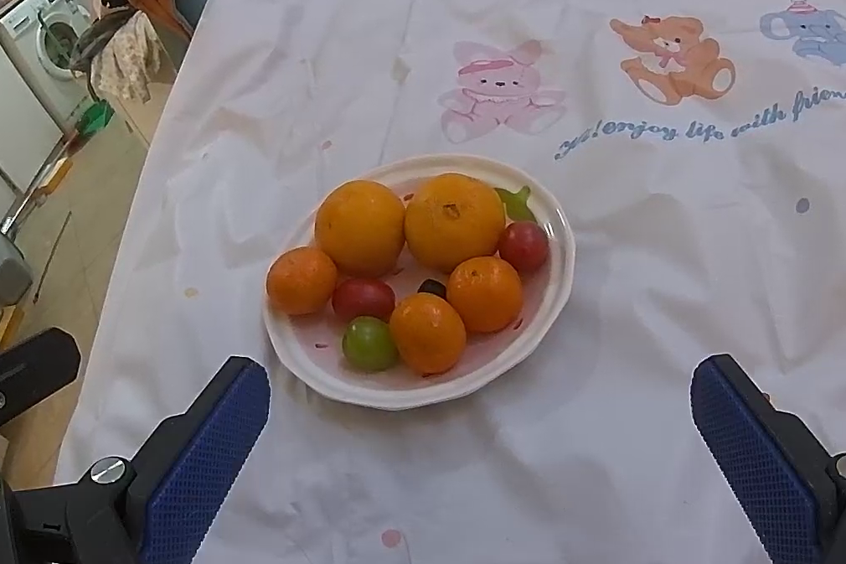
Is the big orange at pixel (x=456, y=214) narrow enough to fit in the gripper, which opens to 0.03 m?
no

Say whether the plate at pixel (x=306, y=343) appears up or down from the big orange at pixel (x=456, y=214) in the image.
down

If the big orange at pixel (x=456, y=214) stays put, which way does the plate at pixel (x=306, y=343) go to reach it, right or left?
right

